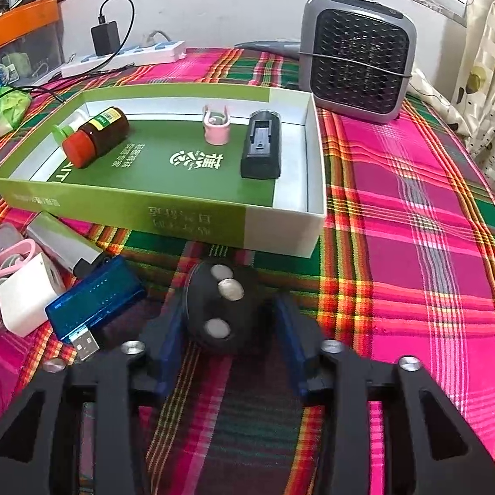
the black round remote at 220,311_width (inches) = 1.3
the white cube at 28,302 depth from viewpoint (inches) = 4.1
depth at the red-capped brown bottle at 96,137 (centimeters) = 18.3
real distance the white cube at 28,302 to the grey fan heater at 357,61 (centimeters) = 31.0
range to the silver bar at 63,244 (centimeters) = 13.7
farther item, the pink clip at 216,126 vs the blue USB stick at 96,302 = pink clip
